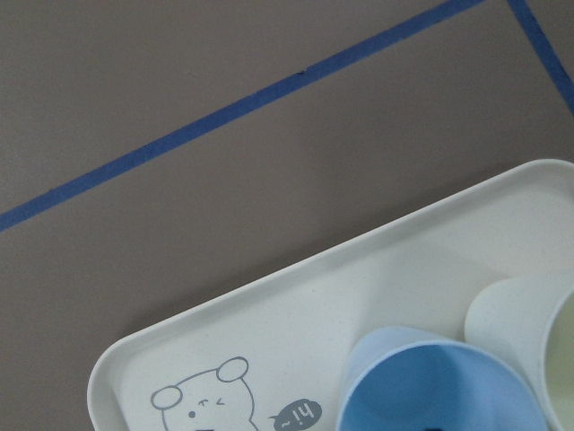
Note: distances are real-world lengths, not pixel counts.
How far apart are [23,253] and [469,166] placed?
27.0cm

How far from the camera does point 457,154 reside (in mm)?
243

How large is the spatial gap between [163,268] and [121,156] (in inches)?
2.86

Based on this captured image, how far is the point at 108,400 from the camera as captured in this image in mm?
236

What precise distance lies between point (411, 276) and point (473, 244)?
0.131 feet

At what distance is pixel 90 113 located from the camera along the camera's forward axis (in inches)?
10.05

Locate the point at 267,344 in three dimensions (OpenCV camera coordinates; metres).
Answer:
(-0.011, 0.072, 0.238)

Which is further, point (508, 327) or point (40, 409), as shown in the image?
point (40, 409)

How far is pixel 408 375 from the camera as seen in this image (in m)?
0.23

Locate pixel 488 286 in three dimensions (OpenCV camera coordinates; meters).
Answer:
(0.110, 0.038, 0.229)

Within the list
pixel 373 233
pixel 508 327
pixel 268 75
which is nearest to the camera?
pixel 508 327

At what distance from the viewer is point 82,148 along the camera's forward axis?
25.4 centimetres

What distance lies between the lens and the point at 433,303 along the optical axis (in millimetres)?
235

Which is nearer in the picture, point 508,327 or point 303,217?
point 508,327

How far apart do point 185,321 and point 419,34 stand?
218 millimetres

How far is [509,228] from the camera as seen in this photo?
0.24 m

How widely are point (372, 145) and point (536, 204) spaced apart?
0.10 metres

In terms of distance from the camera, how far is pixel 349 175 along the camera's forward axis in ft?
0.80

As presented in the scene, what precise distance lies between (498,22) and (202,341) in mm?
256

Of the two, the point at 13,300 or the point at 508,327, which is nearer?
the point at 508,327

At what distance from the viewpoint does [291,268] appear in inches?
9.13

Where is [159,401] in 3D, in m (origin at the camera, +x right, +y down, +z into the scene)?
(-0.073, 0.105, 0.238)

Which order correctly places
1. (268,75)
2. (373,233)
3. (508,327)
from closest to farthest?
(508,327), (373,233), (268,75)
